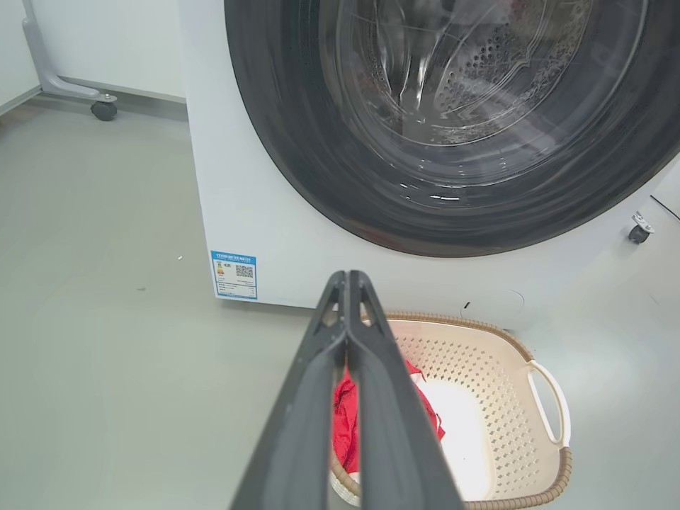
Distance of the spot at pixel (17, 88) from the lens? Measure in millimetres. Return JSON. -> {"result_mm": 931}
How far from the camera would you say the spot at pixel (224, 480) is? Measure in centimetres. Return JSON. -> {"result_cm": 43.0}
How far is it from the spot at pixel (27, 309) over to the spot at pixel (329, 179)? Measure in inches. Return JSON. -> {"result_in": 21.7}
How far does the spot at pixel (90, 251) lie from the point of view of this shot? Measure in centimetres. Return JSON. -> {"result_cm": 66.3}
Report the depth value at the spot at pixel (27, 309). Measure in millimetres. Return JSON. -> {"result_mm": 555}
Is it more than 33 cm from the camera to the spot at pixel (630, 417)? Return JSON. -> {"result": true}
